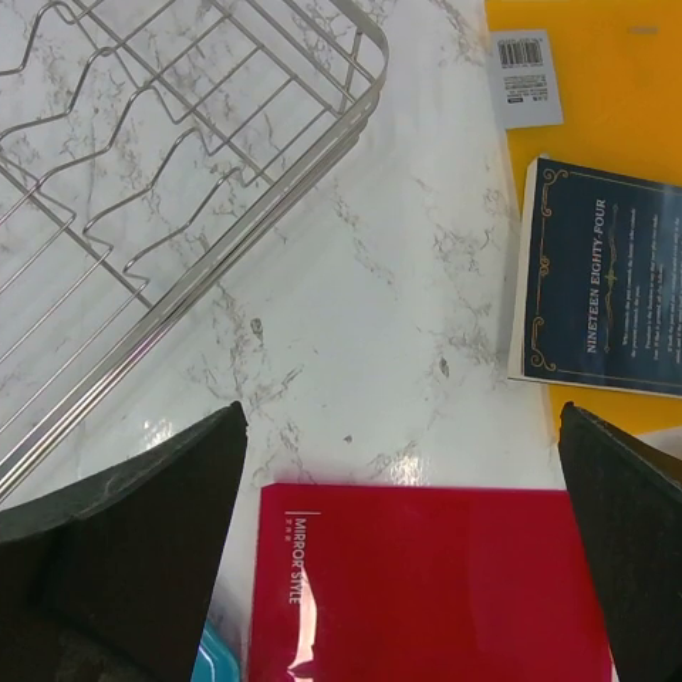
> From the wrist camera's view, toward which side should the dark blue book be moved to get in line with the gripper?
left
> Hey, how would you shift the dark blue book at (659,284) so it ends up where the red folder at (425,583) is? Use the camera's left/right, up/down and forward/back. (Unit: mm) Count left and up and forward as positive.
158, -197, -11
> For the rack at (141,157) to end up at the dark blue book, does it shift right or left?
right
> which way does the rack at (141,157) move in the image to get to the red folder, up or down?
down
